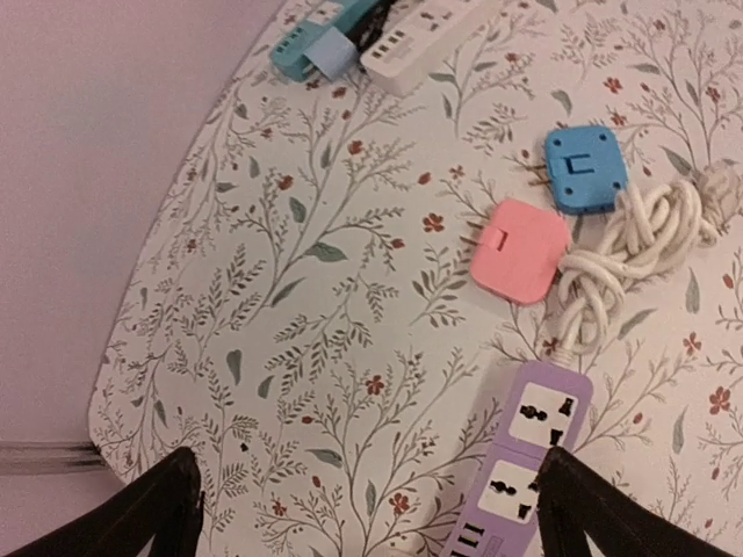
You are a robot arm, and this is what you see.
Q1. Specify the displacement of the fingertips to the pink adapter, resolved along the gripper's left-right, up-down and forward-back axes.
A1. Right 10.3 cm, then up 0.1 cm, then forward 17.3 cm

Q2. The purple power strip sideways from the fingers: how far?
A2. Right 10.4 cm

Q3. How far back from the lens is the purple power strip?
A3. 20.7 cm

